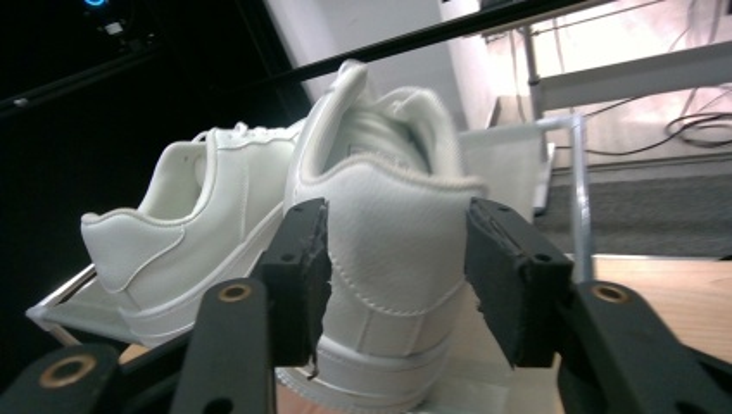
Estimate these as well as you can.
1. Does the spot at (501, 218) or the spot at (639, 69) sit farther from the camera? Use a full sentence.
From the camera's viewpoint, the farther of the spot at (501, 218) and the spot at (639, 69) is the spot at (639, 69).
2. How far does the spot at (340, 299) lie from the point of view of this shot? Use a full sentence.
The camera sees the spot at (340, 299) at a depth of 16.0 centimeters.
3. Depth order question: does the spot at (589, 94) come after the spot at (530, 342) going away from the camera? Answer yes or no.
Yes.
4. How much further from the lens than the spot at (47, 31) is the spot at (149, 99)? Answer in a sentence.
The depth of the spot at (149, 99) minus the depth of the spot at (47, 31) comes out to 22.1 centimeters.
